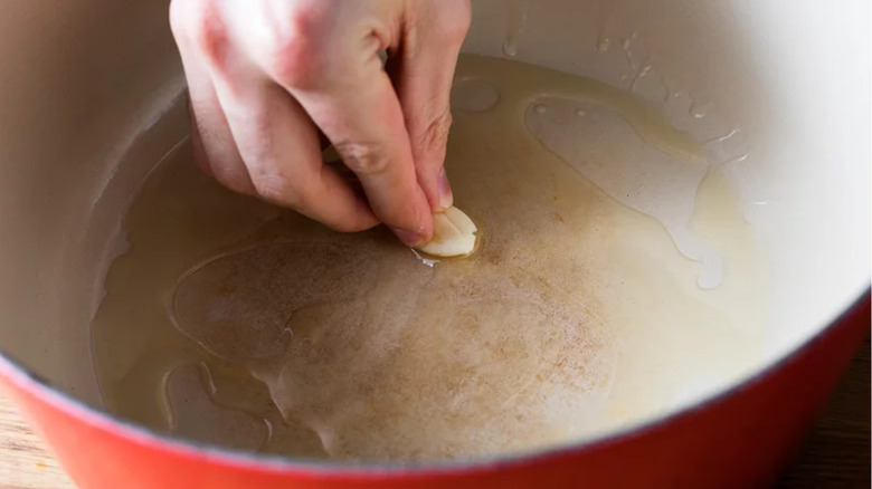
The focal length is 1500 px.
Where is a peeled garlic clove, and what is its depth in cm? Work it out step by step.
Pixel: (451, 235)
Edges: (427, 253), (468, 217)
Span in the image = sqrt((468 - 427)**2 + (253 - 217)**2) = 55 px
Real span ~ 1.9 cm
Depth = focal length * real span / span in the image = 1500 * 1.9 / 55 = 51.8 cm
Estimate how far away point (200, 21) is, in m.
0.436
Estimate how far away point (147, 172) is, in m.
0.561
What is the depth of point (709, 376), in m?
0.470
